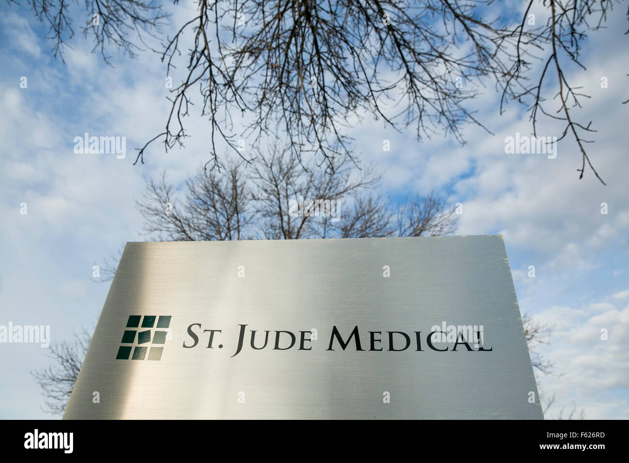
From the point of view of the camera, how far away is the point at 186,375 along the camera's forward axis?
2119 millimetres

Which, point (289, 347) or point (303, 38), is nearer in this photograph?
point (289, 347)

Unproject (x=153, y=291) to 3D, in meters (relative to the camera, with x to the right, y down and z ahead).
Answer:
(-1.09, 0.41, 2.45)

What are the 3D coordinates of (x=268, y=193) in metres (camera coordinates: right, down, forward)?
(-1.31, -1.09, 10.41)

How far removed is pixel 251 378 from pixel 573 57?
3069 millimetres

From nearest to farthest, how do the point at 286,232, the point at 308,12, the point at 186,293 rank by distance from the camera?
the point at 186,293 < the point at 308,12 < the point at 286,232

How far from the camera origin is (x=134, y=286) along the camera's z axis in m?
2.49

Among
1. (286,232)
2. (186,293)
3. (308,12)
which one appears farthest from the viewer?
(286,232)

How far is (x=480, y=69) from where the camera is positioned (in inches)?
133

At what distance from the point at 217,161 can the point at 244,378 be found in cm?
204

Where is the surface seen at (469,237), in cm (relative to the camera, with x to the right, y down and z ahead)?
(102, 4, 239)

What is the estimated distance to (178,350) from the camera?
2.20 m

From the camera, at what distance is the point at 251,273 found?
2404 millimetres

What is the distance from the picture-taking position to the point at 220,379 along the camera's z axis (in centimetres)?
208

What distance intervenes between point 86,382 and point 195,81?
97.5 inches

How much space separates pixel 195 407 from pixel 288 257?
1.03m

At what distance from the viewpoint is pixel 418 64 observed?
3.64 meters

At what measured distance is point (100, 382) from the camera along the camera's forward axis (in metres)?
2.17

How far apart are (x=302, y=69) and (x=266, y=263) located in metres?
2.20

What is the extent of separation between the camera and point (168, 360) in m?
2.17

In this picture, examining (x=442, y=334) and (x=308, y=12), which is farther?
(x=308, y=12)

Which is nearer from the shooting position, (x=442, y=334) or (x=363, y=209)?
(x=442, y=334)
